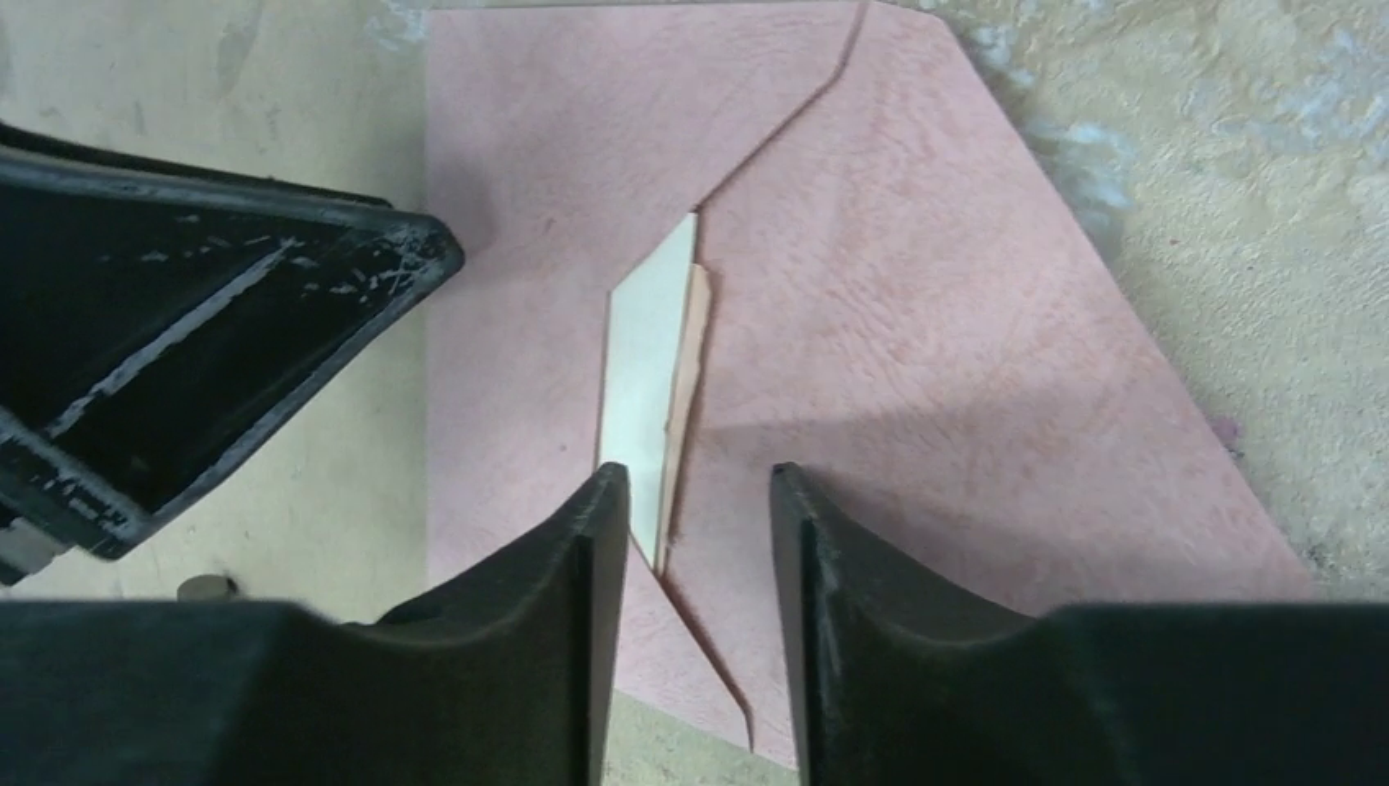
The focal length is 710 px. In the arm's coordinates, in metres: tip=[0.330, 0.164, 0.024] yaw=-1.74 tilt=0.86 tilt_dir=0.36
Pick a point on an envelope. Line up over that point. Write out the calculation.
Envelope: pixel (932, 359)
Where the gripper would land: (732, 512)
Gap right in the image ≈ 0.044 m
Gap up in the image ≈ 0.035 m
Image right, in the arm's axes = (cos(yaw), sin(yaw)) = (cos(-1.74), sin(-1.74)) = (-0.168, -0.986)
Image up, in the arm's axes = (-sin(yaw), cos(yaw)) = (0.986, -0.168)
Move = gap right × image right + gap up × image up = 0.044 × (-0.168, -0.986) + 0.035 × (0.986, -0.168) = (0.027, -0.049) m
Goal = tip + move = (0.330, 0.164) + (0.027, -0.049) = (0.357, 0.115) m
Length of the move = √(0.027² + (-0.049)²) = 0.056 m
Lined up to begin with (within 0.02 m)? 0.056 ≥ 0.02, so no
